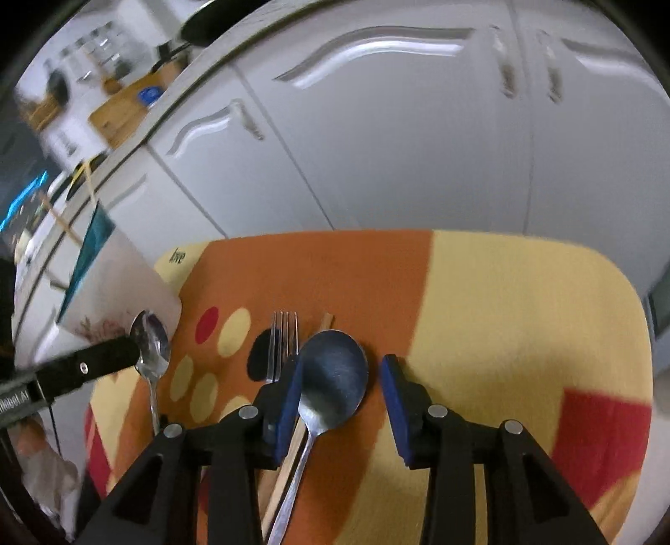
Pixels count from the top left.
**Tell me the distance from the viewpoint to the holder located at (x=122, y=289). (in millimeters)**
About 164 millimeters.

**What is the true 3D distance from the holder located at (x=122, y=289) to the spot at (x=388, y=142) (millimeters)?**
About 423 millimeters.

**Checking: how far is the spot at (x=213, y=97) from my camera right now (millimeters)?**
About 355 millimeters.

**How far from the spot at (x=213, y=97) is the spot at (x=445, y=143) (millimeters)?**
About 450 millimeters.

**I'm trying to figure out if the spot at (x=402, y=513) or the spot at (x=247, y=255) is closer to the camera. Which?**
The spot at (x=402, y=513).

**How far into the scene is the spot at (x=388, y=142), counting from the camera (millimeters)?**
About 369 millimeters.

